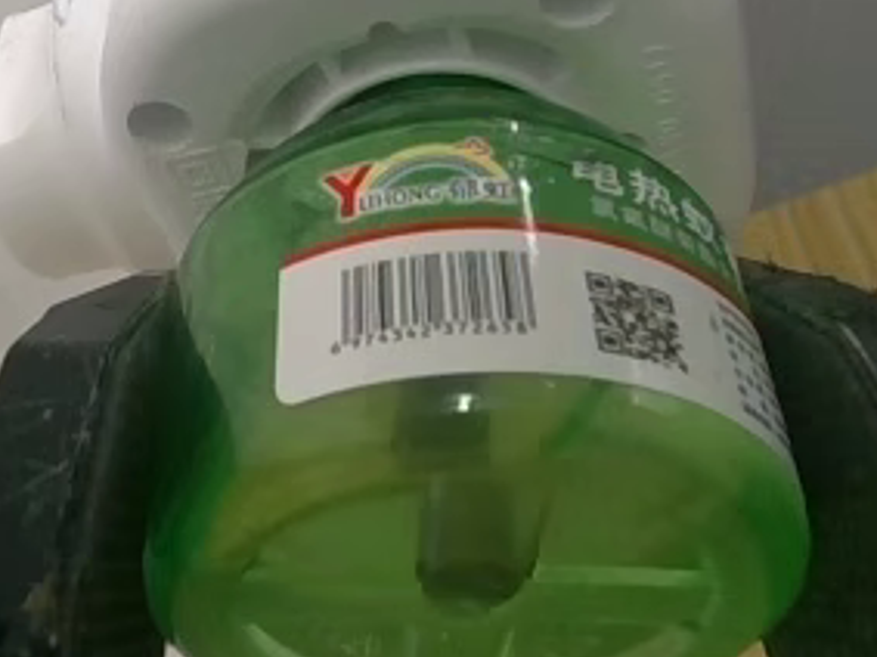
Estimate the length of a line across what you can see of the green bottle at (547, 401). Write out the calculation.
Physical size: about 3.5 cm
Edge pixels: (190, 401), (773, 401)
Size in pixels = 773 - 190 = 583 px
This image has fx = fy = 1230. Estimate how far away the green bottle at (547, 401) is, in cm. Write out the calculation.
Depth = focal length * physical size / size in pixels = 1230 * 3.5 / 583 = 7.4 cm
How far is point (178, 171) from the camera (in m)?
0.102
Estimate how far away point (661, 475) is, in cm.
6.9
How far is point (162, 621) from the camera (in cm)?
7.8
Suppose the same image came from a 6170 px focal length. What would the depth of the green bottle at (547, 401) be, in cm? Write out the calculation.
Depth = focal length * physical size / size in pixels = 6170 * 3.5 / 583 = 37.0 cm
